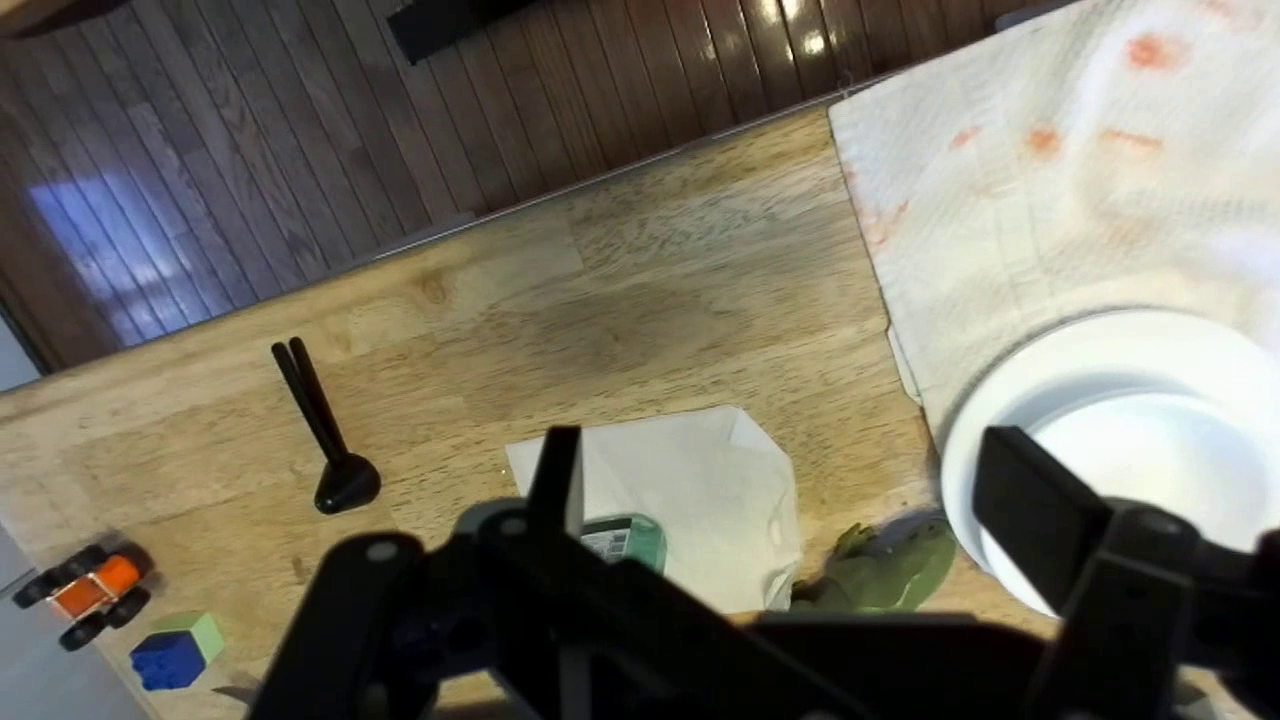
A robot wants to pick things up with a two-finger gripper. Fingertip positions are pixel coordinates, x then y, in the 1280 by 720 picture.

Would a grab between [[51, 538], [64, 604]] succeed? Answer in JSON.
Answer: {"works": true}

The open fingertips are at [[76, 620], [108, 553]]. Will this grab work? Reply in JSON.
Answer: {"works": false, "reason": "finger_hits_object"}

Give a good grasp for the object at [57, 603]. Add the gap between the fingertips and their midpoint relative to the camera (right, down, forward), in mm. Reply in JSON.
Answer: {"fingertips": [[54, 542], [128, 631]], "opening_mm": 80, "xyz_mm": [-386, 155, 514]}

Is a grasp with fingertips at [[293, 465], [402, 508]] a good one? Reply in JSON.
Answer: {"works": true}

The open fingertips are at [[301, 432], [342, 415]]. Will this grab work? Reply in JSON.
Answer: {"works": true}

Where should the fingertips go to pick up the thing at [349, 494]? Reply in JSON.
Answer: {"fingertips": [[294, 443], [355, 420]]}

